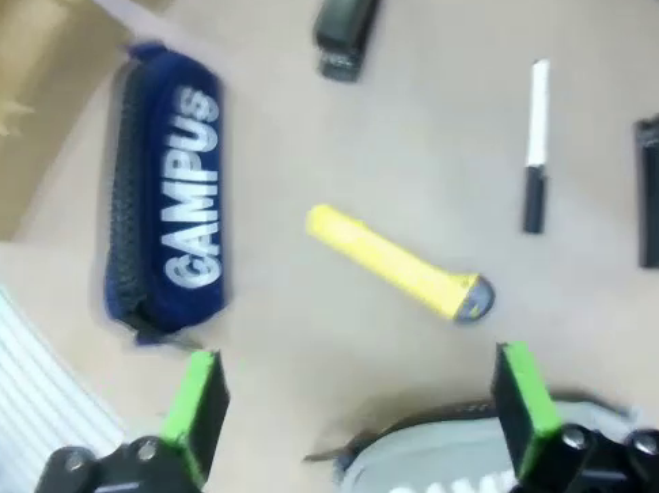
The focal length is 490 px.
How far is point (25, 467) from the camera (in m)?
0.55
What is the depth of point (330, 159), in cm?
37.1
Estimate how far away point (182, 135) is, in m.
0.35
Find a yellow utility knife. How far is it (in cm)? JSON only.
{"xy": [394, 264], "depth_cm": 35.2}
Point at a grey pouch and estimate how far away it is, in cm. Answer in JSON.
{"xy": [484, 486], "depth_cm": 27.4}
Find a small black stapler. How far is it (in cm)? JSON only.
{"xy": [351, 2], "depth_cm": 32.8}
